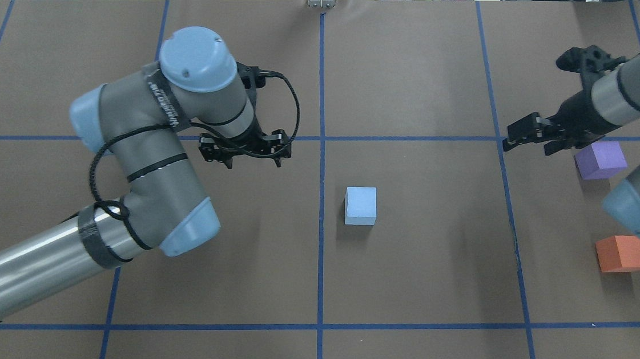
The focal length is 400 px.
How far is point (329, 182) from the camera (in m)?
0.86
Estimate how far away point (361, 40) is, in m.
0.99
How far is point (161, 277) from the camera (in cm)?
78.7
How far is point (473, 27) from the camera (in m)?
1.02
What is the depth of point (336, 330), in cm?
75.5
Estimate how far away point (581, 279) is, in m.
0.79
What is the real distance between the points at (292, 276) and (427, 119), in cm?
46.5
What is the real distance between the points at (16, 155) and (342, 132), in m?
0.71
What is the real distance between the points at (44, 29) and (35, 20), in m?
0.04
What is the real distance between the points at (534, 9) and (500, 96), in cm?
29.4
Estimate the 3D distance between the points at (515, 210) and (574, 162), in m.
0.19
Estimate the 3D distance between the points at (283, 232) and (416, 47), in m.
0.56
